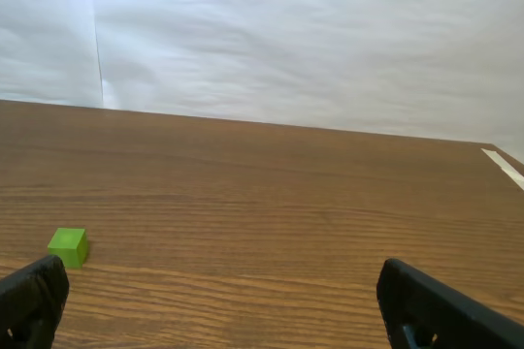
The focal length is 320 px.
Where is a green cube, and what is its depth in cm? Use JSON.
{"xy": [68, 246], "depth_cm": 29.7}
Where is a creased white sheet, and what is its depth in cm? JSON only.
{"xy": [5, 49], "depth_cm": 57.3}
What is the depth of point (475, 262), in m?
0.358
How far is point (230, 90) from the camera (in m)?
0.608
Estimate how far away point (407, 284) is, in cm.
8.4
